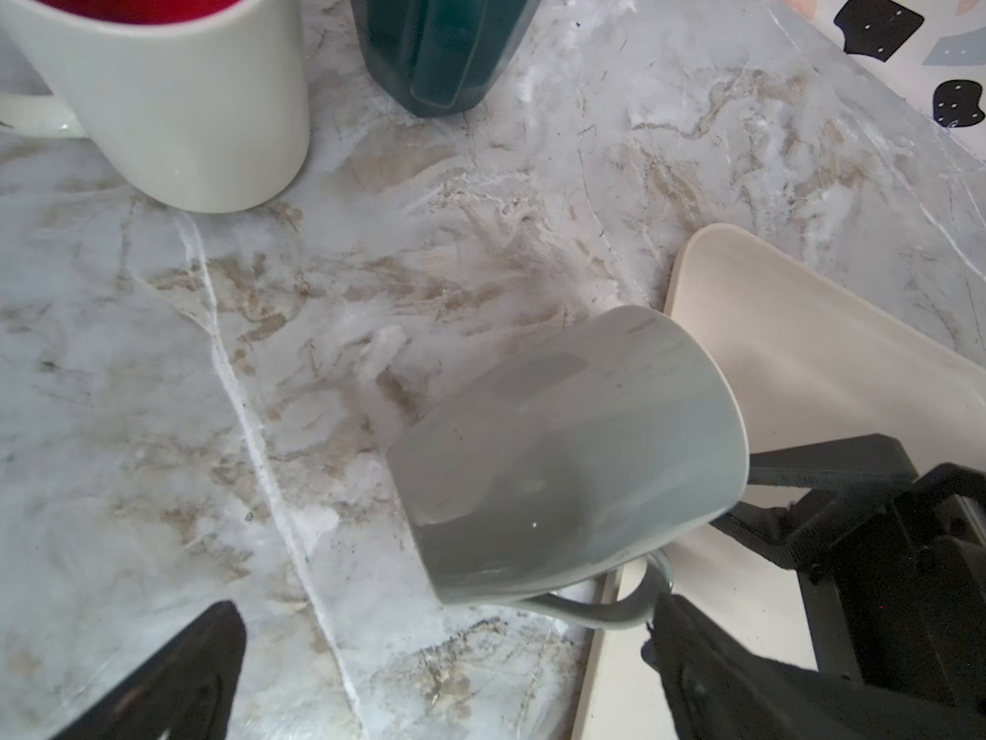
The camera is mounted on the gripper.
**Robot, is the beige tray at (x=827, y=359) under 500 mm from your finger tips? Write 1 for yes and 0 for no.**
1

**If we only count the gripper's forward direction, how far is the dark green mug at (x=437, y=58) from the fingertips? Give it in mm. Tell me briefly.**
About 92 mm, forward only.

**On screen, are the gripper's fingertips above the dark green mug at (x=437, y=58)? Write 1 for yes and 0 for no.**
0.

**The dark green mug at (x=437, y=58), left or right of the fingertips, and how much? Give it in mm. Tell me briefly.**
Something like 4 mm to the left.

